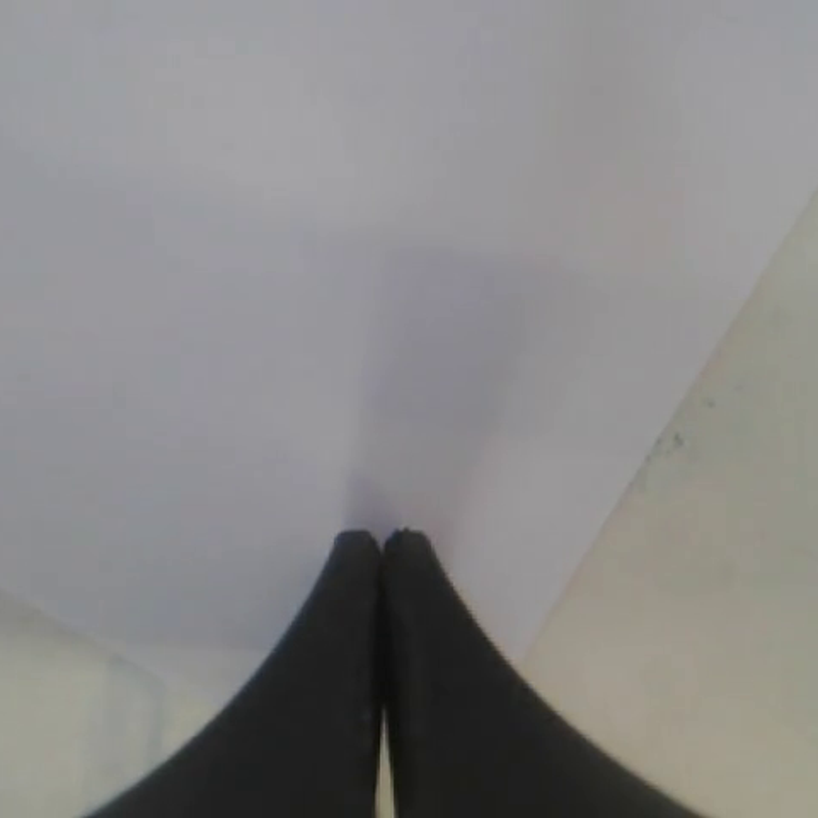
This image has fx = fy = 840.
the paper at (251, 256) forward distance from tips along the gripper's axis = 0.9 inches
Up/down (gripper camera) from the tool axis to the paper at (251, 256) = up
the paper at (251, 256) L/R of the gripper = left
